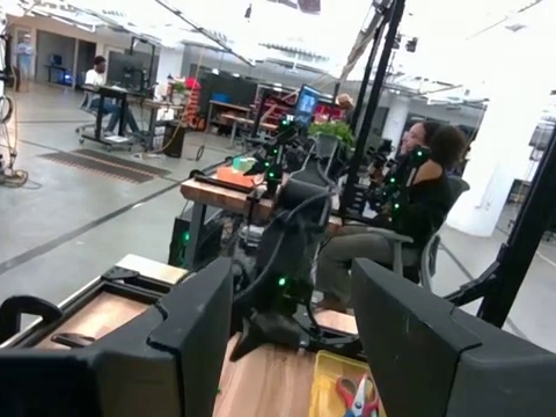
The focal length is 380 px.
Camera distance of the table seen at (227, 196)?
=> Around 1.80 metres
What depth does the camera see pixel (168, 30) at?
=> Around 5.25 metres
Q: distance between the table seen at (227, 196) and pixel (31, 204)?
=> Around 2.47 metres
How much distance lies between pixel (496, 77) and pixel (111, 166), point to point?
=> Around 5.15 metres
Figure out whether pixel (395, 261) or pixel (111, 166) is nearer the camera.
=> Pixel (395, 261)
Any idea how far pixel (463, 60) is from pixel (395, 261)?
=> Around 4.03 metres
Could you figure out which of pixel (463, 60) and pixel (31, 204) is farther away?
=> Pixel (463, 60)
How far away from the viewer does pixel (535, 322) sit?
=> Around 3.35 metres
